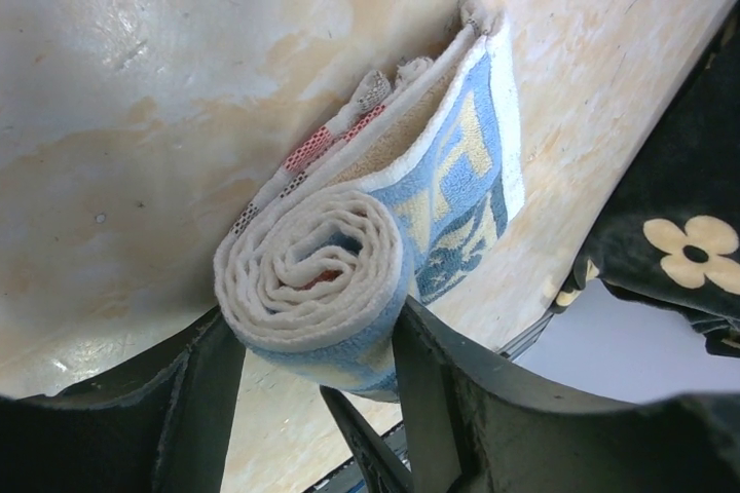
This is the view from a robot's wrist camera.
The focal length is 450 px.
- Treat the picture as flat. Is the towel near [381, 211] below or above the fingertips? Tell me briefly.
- In the picture, the towel near [381, 211] is above the fingertips.
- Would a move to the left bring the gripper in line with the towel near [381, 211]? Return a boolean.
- false
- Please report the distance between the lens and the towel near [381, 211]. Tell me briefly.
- Roughly 11.7cm.
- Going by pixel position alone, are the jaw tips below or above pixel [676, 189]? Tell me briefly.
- The jaw tips appear below pixel [676, 189] in the image.
